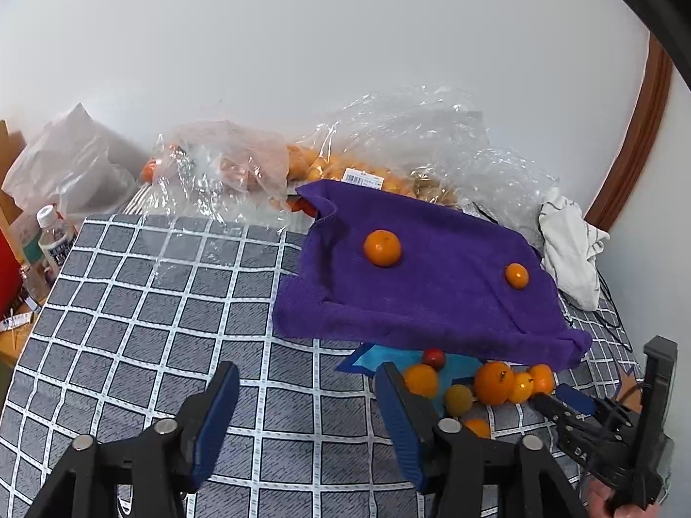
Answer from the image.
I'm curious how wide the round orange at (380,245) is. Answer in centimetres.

It's about 4.2 centimetres across.

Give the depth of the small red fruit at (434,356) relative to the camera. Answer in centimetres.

I'd estimate 24.0 centimetres.

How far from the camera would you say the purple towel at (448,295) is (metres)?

The camera is 0.312 metres from the purple towel at (448,295).

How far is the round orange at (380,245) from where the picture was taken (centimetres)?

Depth: 30.6 centimetres.

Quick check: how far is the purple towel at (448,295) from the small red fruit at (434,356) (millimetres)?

About 101 millimetres.

